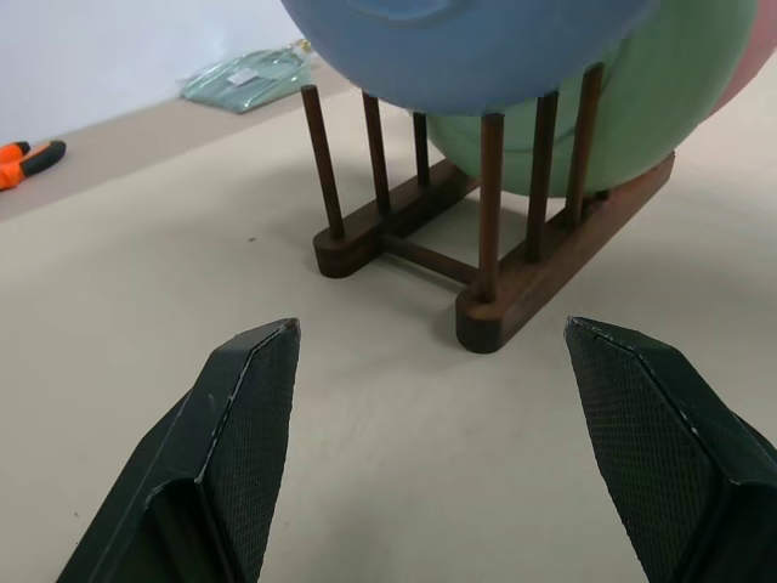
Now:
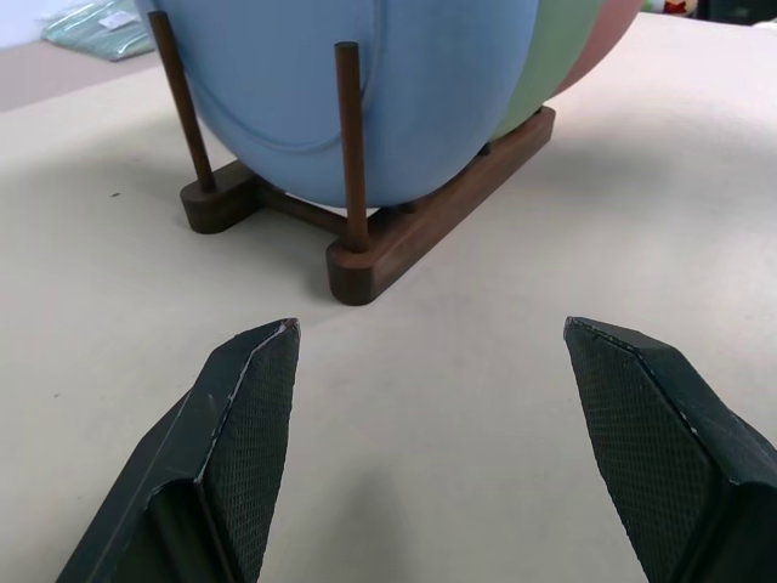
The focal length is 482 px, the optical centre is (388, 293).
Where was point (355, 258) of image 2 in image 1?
[484, 308]
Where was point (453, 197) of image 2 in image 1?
[574, 248]
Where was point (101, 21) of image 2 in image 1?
[229, 78]
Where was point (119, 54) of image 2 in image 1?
[245, 107]
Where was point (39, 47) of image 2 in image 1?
[176, 105]
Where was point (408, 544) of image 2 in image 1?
out of view
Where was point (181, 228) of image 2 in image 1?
[311, 273]
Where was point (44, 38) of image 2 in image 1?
[182, 96]
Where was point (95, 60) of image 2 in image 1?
[224, 113]
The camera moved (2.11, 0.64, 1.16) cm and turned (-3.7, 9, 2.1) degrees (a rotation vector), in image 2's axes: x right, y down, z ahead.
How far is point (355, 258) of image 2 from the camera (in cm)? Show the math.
Match in image 1: (484, 308)
Lens distortion: small
With the camera's turn undone = (484, 308) rotated by (3.7, -9, -2.1) degrees = (407, 275)
Disparity in x = 407 - 355 = 52 px
Pixels from centre = 407 - 388 = 19 px
Depth = (focal length × move right - pixels from centre × move ahead) / disparity = (482 × 2.11 - 19 × 1.16) / 52 = (1017.02 - 22.04) / 52 = 994.98 / 52 = 19.1 cm
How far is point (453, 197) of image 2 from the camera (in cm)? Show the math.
Match in image 1: (574, 248)
Lens distortion: small
With the camera's turn undone = (574, 248) rotated by (3.7, -9, -2.1) degrees = (490, 214)
Disparity in x = 490 - 453 = 37 px
Pixels from centre = 490 - 388 = 102 px
Depth = (focal length × move right - pixels from centre × move ahead) / disparity = (482 × 2.11 - 102 × 1.16) / 37 = (1017.02 - 118.32) / 37 = 898.7 / 37 = 24.3 cm
